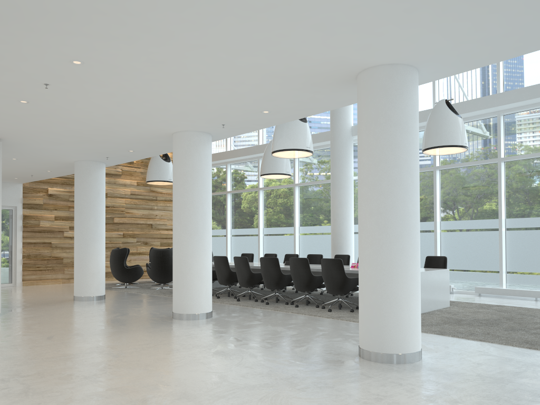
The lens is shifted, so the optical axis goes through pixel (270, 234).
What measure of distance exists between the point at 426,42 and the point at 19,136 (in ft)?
22.5

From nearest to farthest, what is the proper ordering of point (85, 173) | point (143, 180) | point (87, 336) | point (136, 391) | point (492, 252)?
point (136, 391), point (87, 336), point (85, 173), point (492, 252), point (143, 180)

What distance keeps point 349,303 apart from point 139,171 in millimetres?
10329

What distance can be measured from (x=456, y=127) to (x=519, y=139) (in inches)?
103

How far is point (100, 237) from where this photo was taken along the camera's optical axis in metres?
10.5

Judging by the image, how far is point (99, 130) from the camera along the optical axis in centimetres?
763

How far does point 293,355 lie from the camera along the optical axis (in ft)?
17.0

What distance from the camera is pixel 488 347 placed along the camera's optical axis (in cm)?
552

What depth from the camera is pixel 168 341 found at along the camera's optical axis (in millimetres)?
5923

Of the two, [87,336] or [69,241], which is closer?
[87,336]

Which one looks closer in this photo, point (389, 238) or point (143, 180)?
point (389, 238)

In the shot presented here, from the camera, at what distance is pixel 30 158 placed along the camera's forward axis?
399 inches

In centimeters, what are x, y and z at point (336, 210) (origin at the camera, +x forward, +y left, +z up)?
(1320, -188, 68)

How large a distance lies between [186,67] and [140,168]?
41.2 feet

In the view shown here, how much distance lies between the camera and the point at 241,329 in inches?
266

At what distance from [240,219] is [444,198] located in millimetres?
7595

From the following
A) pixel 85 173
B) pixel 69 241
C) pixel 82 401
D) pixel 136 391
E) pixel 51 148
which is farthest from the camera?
pixel 69 241

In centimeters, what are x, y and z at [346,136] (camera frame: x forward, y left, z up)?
(1319, -216, 278)

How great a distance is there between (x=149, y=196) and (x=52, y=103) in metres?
11.1

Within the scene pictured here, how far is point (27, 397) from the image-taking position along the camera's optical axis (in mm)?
3777

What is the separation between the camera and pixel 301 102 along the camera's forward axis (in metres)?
6.15

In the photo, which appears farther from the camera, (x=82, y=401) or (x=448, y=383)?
(x=448, y=383)

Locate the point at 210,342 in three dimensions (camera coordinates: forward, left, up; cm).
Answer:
(588, 75, -135)
